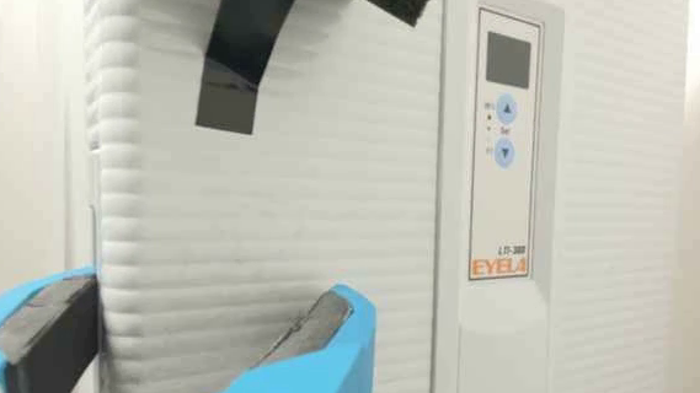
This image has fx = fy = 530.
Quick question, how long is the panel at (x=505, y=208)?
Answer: Roughly 10.2 centimetres.
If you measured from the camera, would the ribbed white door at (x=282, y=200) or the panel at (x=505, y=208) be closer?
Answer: The ribbed white door.
